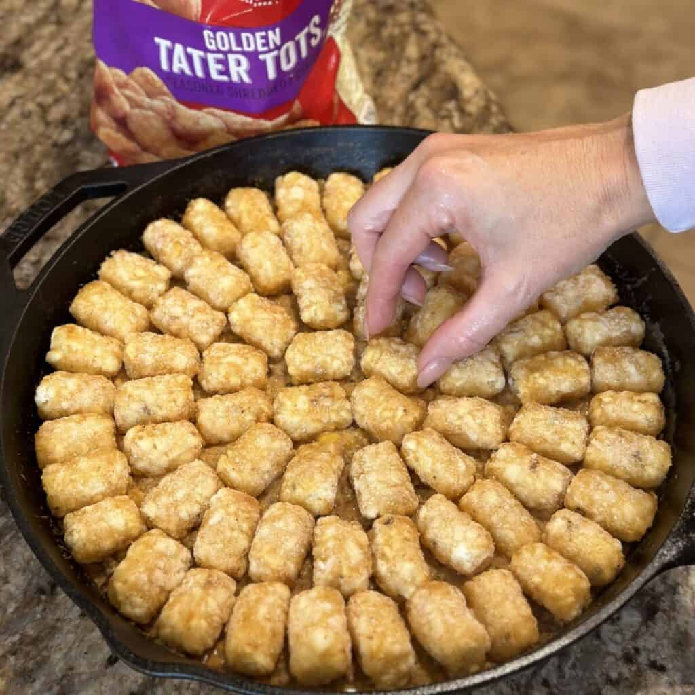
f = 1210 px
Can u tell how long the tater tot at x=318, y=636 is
I'd guess 31 mm.

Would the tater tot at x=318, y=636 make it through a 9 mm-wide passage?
No

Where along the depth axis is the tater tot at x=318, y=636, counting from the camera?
Estimated at 382 mm.

